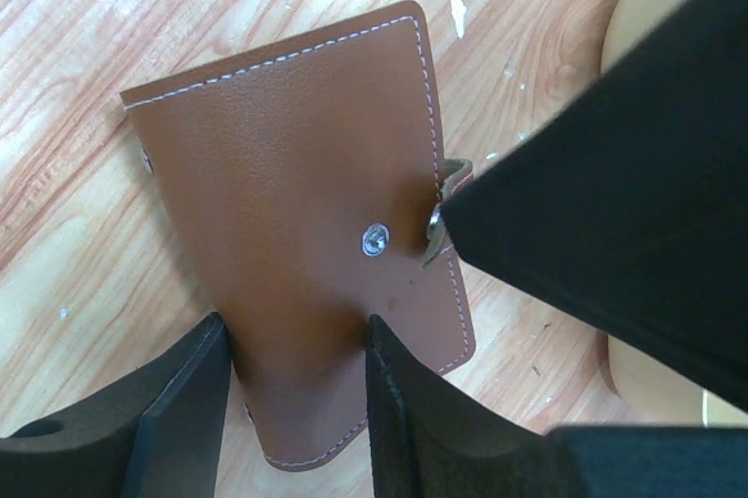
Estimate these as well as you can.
The brown leather card holder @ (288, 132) lies ahead of the gripper tips, along the gripper axis, by 1.5 cm.
